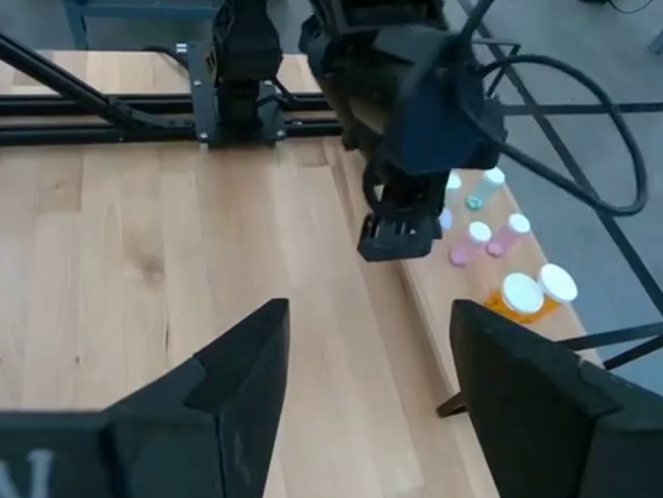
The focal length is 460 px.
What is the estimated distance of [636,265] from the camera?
1.887 meters

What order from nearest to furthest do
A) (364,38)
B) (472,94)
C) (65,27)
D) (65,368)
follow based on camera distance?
(472,94)
(364,38)
(65,368)
(65,27)

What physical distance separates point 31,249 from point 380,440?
1.463 ft

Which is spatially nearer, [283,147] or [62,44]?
[283,147]

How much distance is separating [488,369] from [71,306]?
1.685 ft

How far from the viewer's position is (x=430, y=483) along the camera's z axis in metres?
0.469

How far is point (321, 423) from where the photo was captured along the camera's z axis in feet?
1.571

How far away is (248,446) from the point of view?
0.241 ft

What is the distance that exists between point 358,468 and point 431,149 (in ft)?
1.123

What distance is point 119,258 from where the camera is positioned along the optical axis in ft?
1.743

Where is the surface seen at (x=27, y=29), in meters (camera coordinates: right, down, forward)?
(-1.262, -0.913, 1.849)

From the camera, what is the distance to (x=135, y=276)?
52.4cm

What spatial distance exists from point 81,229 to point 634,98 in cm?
301.6

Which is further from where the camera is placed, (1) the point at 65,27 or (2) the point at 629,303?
(1) the point at 65,27

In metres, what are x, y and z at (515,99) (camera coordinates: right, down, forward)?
(0.953, -0.774, 2.369)

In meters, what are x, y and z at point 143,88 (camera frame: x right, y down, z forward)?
(-0.283, -0.241, 0.677)

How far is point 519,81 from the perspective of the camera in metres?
2.474

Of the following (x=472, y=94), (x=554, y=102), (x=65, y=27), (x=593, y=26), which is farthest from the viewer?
(x=593, y=26)

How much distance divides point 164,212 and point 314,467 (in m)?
0.350

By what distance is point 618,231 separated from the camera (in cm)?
197.2

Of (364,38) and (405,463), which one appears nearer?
(364,38)

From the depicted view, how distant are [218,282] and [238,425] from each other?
0.487m

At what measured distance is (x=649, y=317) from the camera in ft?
5.732
